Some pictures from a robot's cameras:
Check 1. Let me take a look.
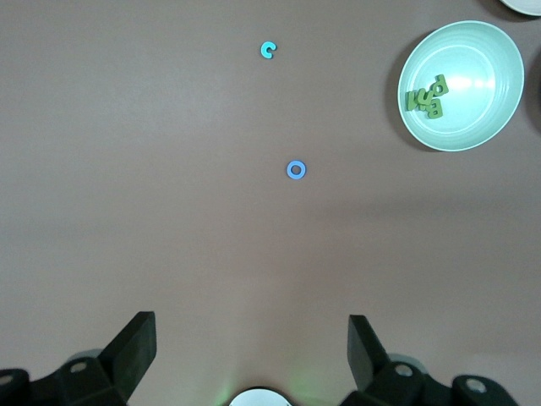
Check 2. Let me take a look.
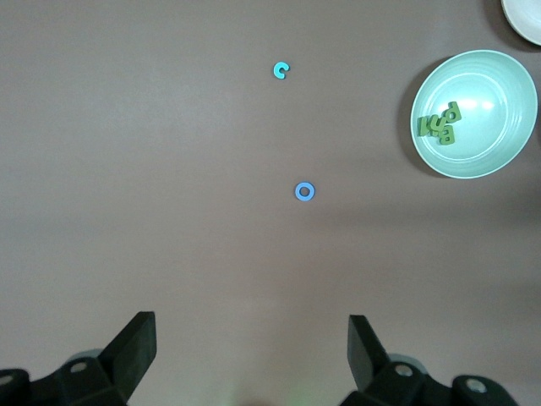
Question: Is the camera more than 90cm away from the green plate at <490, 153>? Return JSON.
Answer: {"answer": false}

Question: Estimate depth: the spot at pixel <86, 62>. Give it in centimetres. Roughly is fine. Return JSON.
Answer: {"answer_cm": 53}

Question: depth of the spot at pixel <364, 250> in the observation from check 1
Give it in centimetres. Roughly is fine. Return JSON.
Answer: {"answer_cm": 62}

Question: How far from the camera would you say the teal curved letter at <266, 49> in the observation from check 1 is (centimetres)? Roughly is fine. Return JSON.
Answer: {"answer_cm": 53}

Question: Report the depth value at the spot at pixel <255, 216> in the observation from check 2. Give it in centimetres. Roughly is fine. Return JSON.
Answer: {"answer_cm": 59}

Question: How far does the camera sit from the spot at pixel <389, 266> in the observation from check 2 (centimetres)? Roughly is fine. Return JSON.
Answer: {"answer_cm": 60}

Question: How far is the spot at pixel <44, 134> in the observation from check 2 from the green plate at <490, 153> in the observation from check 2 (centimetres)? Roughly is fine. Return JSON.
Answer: {"answer_cm": 76}

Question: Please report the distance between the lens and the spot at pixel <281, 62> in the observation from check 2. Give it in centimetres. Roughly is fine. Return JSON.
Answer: {"answer_cm": 52}

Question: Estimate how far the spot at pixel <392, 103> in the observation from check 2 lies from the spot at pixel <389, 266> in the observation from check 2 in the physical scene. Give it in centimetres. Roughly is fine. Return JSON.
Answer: {"answer_cm": 29}

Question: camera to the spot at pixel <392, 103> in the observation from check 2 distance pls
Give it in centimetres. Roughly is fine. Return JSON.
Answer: {"answer_cm": 54}

